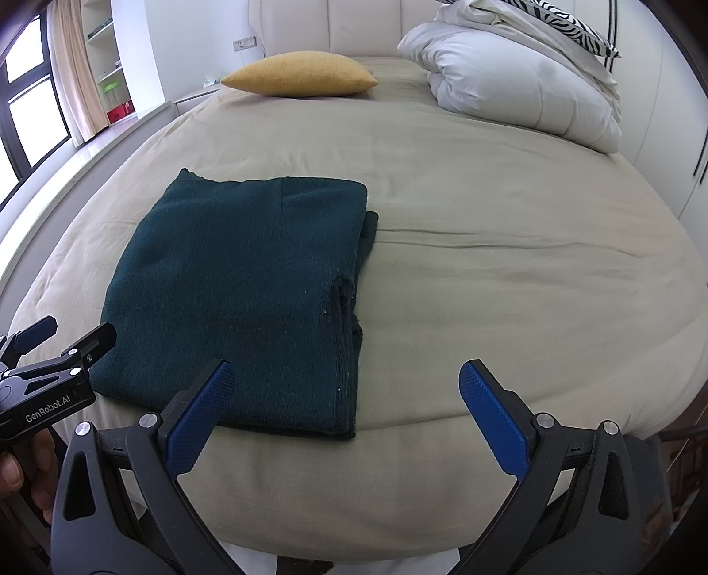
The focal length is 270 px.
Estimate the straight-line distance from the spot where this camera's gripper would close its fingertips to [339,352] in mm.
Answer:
27

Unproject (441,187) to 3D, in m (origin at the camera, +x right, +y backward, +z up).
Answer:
(0.116, -0.310, 0.120)

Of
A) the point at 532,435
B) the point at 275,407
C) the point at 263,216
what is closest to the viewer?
the point at 532,435

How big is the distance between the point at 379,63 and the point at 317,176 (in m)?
1.391

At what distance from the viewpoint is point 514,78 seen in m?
0.378

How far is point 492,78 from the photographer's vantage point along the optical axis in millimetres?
393

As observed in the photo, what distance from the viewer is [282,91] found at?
57.5cm

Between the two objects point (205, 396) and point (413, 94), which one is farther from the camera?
point (413, 94)

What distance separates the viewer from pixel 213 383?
0.086 metres

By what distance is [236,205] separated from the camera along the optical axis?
0.779 ft

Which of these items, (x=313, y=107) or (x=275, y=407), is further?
(x=313, y=107)

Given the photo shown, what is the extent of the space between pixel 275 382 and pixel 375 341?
77 mm

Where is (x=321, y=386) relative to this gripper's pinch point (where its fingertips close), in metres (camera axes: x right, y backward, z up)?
(-0.015, -0.015, -0.020)

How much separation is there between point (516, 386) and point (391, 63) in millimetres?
1617

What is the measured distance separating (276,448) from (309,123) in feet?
1.671

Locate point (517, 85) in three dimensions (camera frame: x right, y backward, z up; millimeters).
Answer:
(368, -385, 431)

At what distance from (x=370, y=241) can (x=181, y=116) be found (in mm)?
888

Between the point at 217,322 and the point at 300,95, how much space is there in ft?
2.204

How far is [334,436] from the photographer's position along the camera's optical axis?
0.147 metres

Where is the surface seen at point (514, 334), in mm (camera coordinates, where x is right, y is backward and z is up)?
(134, -187, -39)

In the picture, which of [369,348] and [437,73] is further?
[437,73]

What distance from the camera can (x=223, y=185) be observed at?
0.278 meters

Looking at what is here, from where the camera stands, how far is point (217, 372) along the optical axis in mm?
91

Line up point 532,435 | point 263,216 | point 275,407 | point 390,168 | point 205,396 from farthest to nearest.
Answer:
point 390,168
point 263,216
point 275,407
point 205,396
point 532,435

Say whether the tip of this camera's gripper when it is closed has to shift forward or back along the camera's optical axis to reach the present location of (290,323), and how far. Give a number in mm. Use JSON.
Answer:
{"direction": "forward", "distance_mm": 36}

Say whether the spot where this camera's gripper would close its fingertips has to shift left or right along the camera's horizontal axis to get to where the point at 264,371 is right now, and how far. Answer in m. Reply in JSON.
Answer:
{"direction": "left", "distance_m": 0.050}

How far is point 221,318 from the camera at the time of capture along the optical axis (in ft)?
0.556
